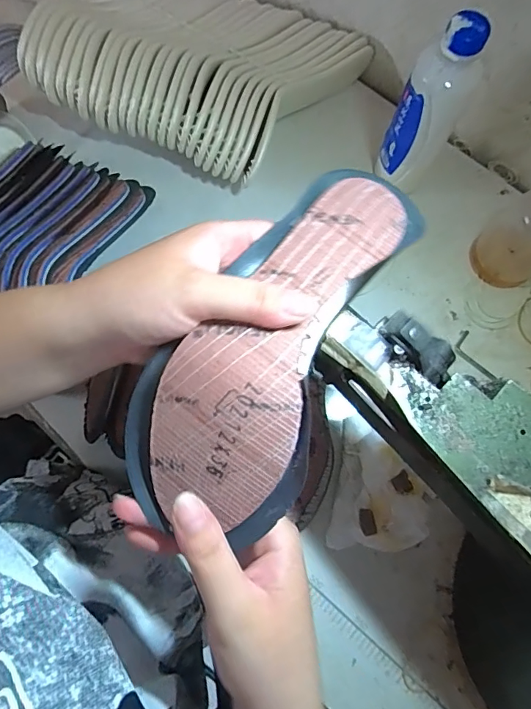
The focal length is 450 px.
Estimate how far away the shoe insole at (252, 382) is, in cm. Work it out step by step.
Endpoints: (341, 169), (169, 531)
Actual size ≈ 22.0 cm
Size in pixels = √((341 − 169)² + (531 − 169)²) = 401 px
Distance from the camera = focal length × actual size ÷ size in pixels = 450 × 22.0 ÷ 401 = 24.7 cm
